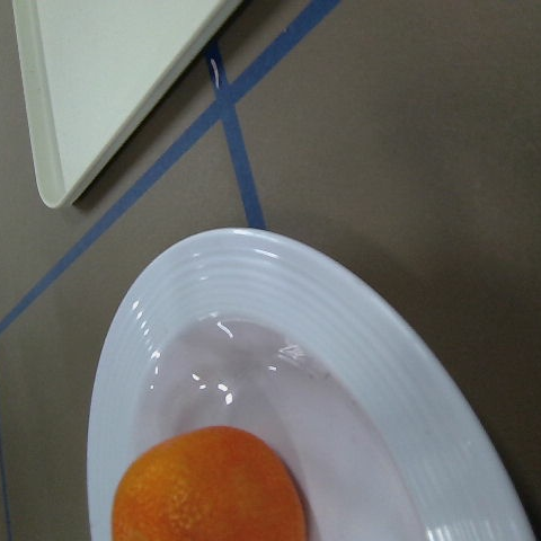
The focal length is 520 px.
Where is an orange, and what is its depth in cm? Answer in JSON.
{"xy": [209, 484], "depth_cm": 17.4}
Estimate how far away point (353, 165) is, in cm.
18.5
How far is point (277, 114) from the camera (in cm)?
21.4
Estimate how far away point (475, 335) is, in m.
0.15
